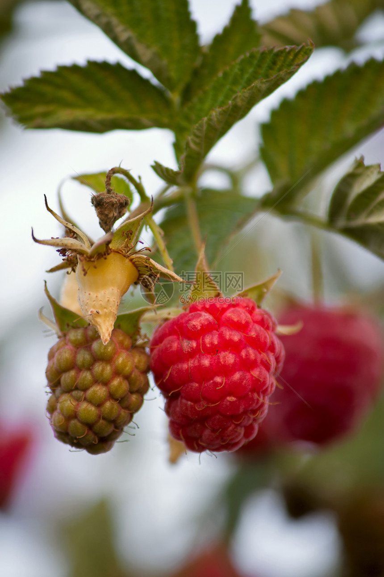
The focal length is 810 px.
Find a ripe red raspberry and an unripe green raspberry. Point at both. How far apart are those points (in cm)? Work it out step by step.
Ripe red raspberry: at (217, 371), depth ≈ 11.6 cm
Unripe green raspberry: at (95, 388), depth ≈ 11.4 cm
Difference across the image ≈ 1.7 cm
Depth difference = 11.6 − 11.4 = 0.2 cm
Straight-line distance = √(difference across the image² + depth difference²) = √(1.7² + 0.2²) = 1.7 cm
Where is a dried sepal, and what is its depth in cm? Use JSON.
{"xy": [63, 243], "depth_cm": 11.0}
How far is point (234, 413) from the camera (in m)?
0.12
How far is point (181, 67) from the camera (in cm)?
13.5
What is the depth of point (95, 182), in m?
0.13
